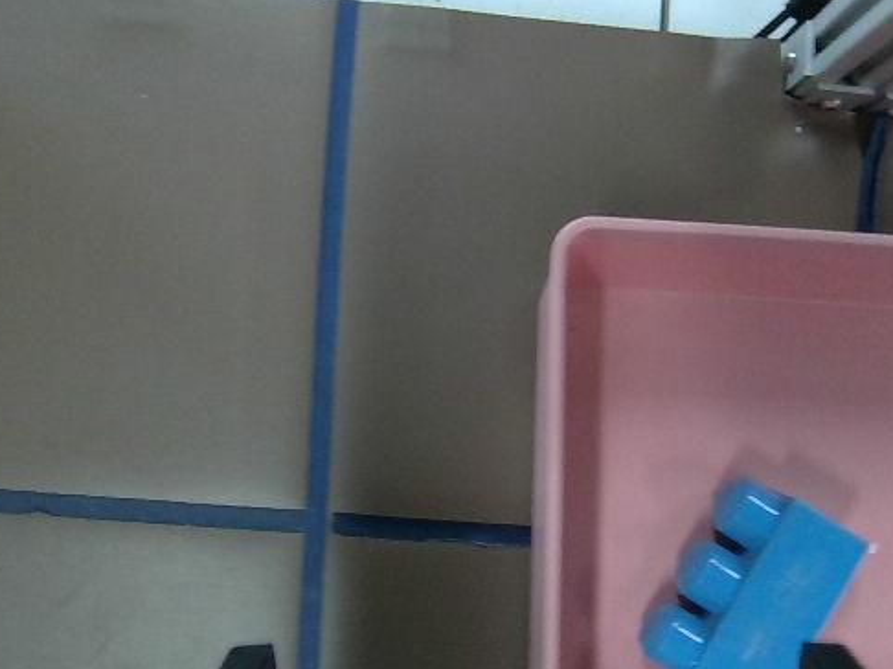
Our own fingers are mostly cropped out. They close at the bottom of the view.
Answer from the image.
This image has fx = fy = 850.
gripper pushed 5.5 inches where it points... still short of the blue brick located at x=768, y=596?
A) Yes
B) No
A
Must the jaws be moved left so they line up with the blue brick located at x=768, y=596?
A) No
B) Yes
A
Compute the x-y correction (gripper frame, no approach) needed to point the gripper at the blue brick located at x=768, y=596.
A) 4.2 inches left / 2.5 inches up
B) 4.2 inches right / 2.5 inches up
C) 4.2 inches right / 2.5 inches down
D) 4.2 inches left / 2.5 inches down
C
